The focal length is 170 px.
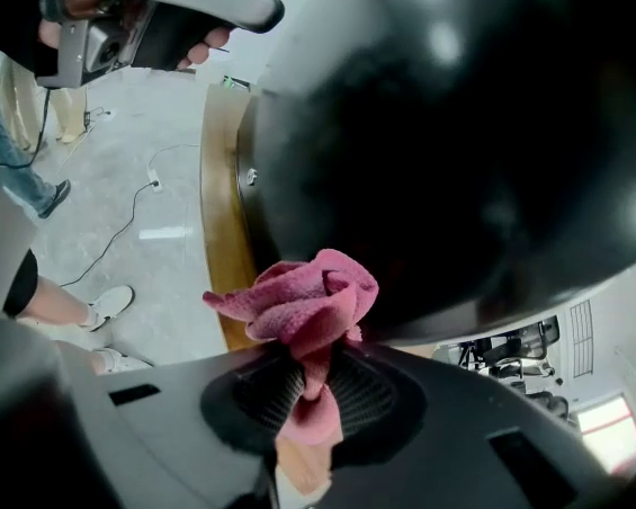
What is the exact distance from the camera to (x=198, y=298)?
0.75 meters

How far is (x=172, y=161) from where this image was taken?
3.017 ft

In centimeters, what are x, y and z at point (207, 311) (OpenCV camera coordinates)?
(-56.6, 29.3, 75.7)

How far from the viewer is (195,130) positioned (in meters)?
1.12

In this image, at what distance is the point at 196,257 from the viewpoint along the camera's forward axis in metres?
0.84

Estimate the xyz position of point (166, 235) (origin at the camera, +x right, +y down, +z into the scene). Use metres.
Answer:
(-0.867, -0.108, 0.773)

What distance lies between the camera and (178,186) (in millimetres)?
901

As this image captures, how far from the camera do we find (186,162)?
3.228ft

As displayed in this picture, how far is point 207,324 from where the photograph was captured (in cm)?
72.6

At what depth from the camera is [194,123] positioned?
1.14 m

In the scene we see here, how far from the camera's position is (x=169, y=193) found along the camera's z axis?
0.85 metres
